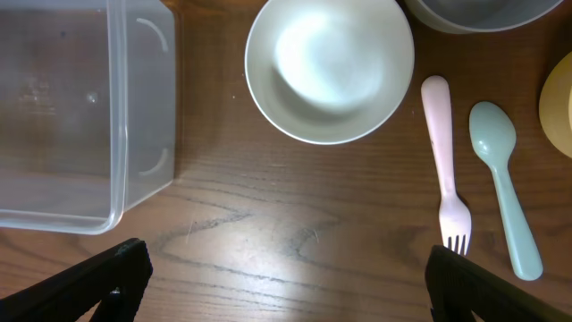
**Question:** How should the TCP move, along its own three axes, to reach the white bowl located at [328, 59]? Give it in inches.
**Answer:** 1.5 inches right, 1.8 inches up, 7.4 inches forward

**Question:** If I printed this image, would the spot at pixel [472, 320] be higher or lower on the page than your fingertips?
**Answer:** lower

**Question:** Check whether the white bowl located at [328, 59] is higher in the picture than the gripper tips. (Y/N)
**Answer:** Y

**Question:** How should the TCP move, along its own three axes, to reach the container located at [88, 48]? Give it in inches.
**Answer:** 7.3 inches left, 2.1 inches up, 8.5 inches forward

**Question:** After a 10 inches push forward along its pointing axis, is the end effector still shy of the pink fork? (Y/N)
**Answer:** N

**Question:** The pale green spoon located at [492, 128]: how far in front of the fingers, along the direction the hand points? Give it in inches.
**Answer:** 6.0 inches

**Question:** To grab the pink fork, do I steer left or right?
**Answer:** right

